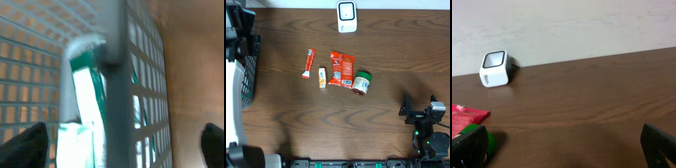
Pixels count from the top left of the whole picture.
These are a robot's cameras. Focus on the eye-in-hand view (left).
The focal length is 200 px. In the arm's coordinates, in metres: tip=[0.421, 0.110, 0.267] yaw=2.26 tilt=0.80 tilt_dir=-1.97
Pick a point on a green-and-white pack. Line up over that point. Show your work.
Green-and-white pack: at (78, 136)
Spot straight below the gripper: (191, 117)
Offset right in the image ≈ -0.198 m
Offset up in the image ≈ -0.036 m
Image right, in the arm's axes = (cos(yaw), sin(yaw)) = (cos(2.26), sin(2.26)) = (-0.636, 0.772)
Image up, in the arm's axes = (-sin(yaw), cos(yaw)) = (-0.772, -0.636)
Move = offset right × image right + offset up × image up = -0.198 × (-0.636, 0.772) + (-0.036) × (-0.772, -0.636) = (0.154, -0.130) m
Goal = tip + move = (0.421, 0.110) + (0.154, -0.130) = (0.575, -0.020) m
Distance to move = √(0.154² + (-0.130)²) = 0.202 m
Lined up before moving (within 0.02 m)? 0.202 ≥ 0.02, so no
